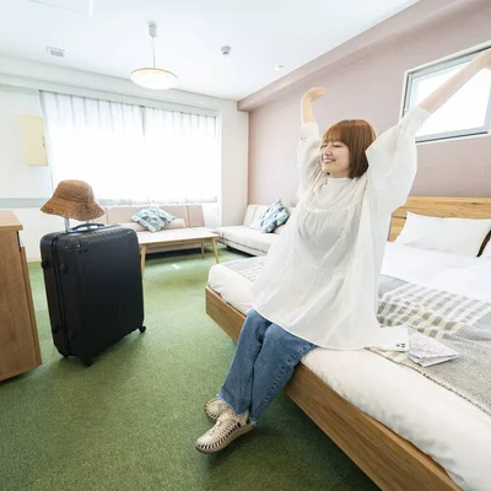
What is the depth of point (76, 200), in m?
1.48
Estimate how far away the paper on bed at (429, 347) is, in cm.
79.2
